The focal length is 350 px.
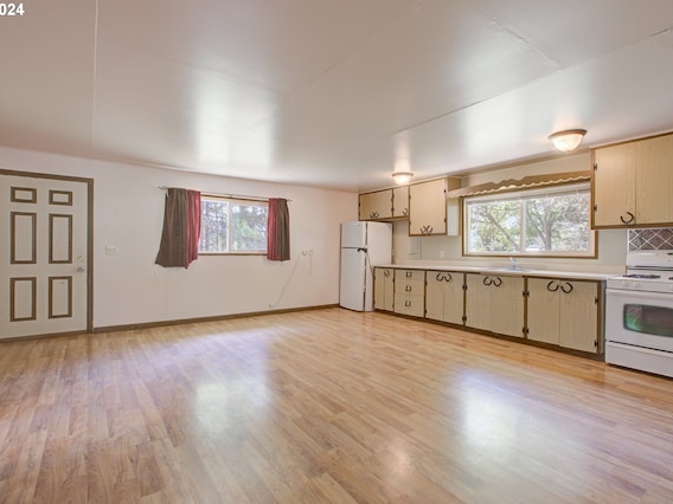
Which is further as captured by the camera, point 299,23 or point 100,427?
point 100,427

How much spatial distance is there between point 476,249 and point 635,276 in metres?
2.11

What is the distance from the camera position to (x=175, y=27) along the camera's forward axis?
6.11ft

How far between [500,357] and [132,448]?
3.42 m

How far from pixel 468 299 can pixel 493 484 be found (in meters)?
3.34

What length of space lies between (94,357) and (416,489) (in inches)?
143

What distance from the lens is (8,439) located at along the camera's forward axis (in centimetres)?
221

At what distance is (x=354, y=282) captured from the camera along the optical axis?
6624 millimetres

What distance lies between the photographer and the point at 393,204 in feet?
20.8

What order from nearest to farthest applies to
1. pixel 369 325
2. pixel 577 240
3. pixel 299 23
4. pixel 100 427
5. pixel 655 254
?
pixel 299 23, pixel 100 427, pixel 655 254, pixel 577 240, pixel 369 325

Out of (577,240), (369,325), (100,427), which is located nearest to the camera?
(100,427)

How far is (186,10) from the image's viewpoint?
1.71 m

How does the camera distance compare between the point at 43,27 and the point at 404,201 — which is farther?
the point at 404,201

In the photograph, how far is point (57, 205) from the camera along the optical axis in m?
4.62

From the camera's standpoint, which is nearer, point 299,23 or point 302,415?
point 299,23

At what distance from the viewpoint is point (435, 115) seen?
2.99 meters

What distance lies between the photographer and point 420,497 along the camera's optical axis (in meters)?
1.64

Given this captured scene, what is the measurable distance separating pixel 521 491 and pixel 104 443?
2.36m

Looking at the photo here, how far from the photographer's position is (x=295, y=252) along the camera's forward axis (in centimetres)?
650

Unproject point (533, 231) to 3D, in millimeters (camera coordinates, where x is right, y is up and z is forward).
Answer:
(2731, 285, 4705)

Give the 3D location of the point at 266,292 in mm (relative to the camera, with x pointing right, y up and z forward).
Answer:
(-1226, -719, 6162)

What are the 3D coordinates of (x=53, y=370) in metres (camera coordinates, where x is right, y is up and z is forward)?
(-2.68, -1.13, 3.42)

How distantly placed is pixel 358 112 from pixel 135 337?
399 cm
